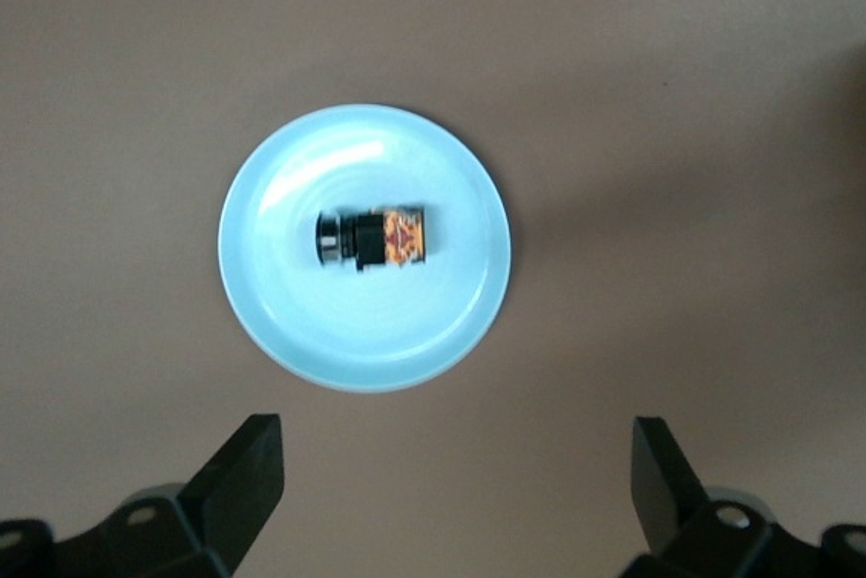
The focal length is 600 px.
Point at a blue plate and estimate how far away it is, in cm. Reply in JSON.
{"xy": [383, 328], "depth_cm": 40.1}
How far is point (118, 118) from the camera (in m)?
0.38
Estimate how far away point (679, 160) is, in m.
0.40
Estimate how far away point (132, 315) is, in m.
0.40
